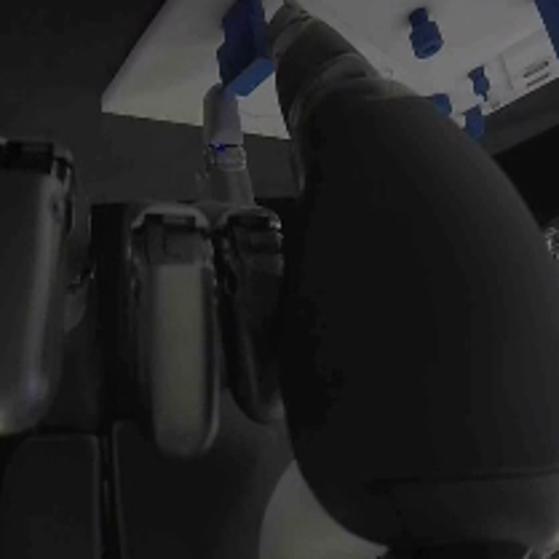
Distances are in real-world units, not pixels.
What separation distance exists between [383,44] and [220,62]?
0.075 m

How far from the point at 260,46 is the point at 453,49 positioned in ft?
0.384

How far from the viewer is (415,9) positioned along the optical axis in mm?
121

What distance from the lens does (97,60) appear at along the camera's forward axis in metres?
0.135

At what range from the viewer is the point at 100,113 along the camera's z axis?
6.92 inches

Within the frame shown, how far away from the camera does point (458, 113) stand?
1.067ft

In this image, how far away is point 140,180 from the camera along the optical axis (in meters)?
0.284

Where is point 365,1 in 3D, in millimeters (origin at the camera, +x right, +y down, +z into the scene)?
(32, -81, 111)

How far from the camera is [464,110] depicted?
1.074 feet

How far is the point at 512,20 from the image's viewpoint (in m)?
0.141

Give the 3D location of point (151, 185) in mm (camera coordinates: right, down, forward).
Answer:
(-114, -63, 302)

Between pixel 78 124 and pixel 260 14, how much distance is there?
127mm

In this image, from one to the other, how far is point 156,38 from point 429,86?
20.5 centimetres

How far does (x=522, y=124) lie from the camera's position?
1.703 ft

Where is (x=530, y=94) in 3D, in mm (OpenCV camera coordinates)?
(317, -169, 353)

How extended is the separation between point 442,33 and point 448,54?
0.027 meters

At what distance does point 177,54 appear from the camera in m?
0.138
